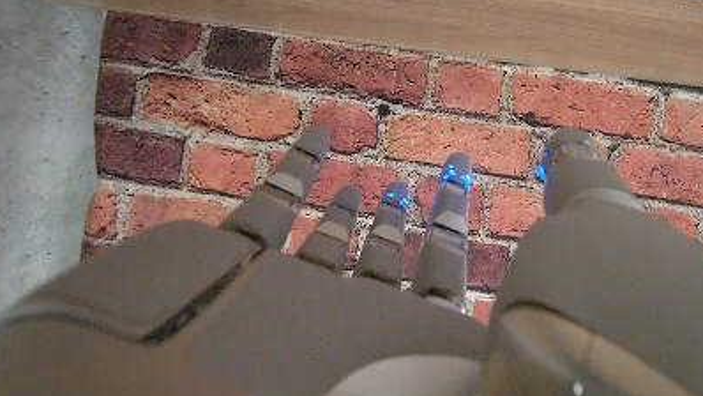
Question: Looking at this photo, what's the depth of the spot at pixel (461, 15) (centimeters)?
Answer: 36.1 cm

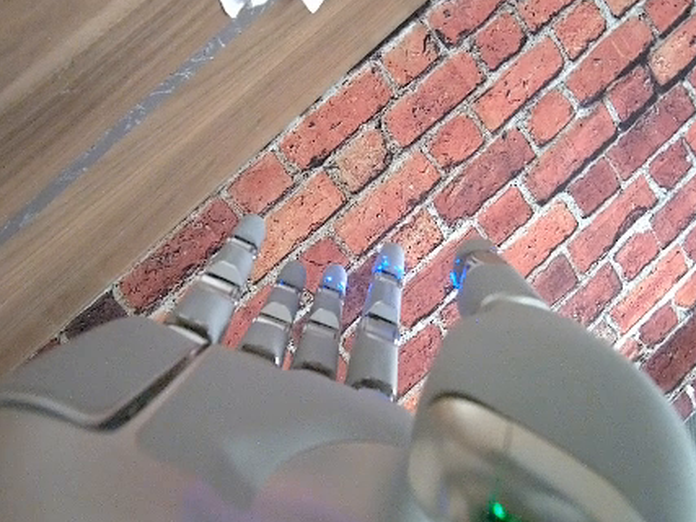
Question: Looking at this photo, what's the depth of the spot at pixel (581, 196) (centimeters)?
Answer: 62.2 cm

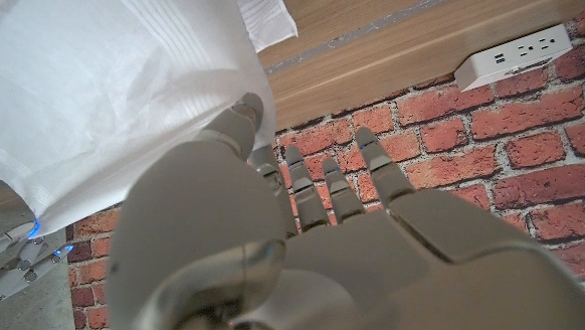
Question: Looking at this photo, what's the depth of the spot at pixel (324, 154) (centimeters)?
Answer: 56.7 cm

